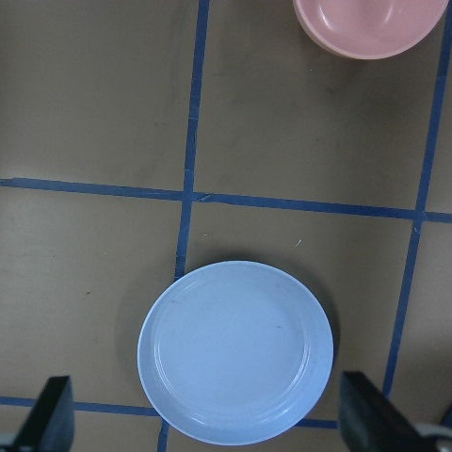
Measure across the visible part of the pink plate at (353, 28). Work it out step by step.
Real span: about 11.1 cm
Opposite edges: (304, 29), (431, 29)
Apparent span = 431 - 304 = 127 px
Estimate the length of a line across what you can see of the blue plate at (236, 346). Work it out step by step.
Real span: about 20.1 cm
Opposite edges: (137, 353), (332, 353)
Apparent span = 332 - 137 = 195 px
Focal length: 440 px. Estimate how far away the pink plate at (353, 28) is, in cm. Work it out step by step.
Depth = focal length * real span / apparent span = 440 * 11.1 / 127 = 38.5 cm
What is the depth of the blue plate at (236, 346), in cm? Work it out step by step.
Depth = focal length * real span / apparent span = 440 * 20.1 / 195 = 45.4 cm
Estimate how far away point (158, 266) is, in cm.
45.6
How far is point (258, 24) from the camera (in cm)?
41.9
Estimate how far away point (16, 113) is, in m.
0.43
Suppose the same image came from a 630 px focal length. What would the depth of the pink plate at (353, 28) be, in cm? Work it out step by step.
Depth = focal length * real span / apparent span = 630 * 11.1 / 127 = 55.1 cm
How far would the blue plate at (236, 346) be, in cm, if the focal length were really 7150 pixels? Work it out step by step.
Depth = focal length * real span / apparent span = 7150 * 20.1 / 195 = 737.0 cm
